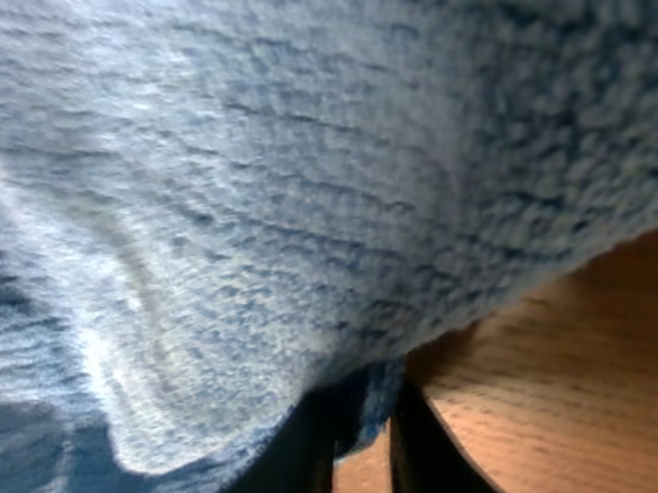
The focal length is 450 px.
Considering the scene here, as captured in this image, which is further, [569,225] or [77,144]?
[77,144]

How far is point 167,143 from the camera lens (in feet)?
0.24

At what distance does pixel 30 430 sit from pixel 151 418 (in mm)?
47

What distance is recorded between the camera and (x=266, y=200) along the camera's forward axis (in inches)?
2.82

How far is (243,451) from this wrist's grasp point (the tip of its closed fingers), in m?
0.04

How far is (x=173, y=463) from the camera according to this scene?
13.0cm

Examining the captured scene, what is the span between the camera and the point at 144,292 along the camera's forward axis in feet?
0.33

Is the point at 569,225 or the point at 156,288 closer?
the point at 569,225

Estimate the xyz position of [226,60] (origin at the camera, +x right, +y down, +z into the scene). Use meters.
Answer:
(-0.014, -0.026, 0.063)

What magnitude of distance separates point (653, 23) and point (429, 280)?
43 millimetres

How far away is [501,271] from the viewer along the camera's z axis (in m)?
0.07

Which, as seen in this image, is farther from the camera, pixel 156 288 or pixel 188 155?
pixel 156 288

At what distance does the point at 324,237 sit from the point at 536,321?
0.04m

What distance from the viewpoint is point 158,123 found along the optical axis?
0.07 m

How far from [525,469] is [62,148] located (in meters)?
0.12

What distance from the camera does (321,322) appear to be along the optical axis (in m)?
0.08

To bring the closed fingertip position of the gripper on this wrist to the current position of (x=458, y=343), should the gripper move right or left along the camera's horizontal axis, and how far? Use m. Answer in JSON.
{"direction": "right", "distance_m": 0.020}

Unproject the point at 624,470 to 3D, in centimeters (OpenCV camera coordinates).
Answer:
(5.9, 4.5, 8.4)

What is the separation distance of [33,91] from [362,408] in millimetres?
82

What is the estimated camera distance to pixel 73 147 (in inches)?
3.32

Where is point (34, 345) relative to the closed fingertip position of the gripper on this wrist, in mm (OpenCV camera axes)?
(-89, -6, 36)

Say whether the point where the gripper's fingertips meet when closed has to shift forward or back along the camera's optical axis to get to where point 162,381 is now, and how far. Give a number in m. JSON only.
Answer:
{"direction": "forward", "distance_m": 0.018}

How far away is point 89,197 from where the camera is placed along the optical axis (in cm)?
9.0

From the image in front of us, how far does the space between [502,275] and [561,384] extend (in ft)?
0.10

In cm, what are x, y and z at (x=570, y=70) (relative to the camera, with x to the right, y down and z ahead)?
(2.8, -2.0, 4.9)
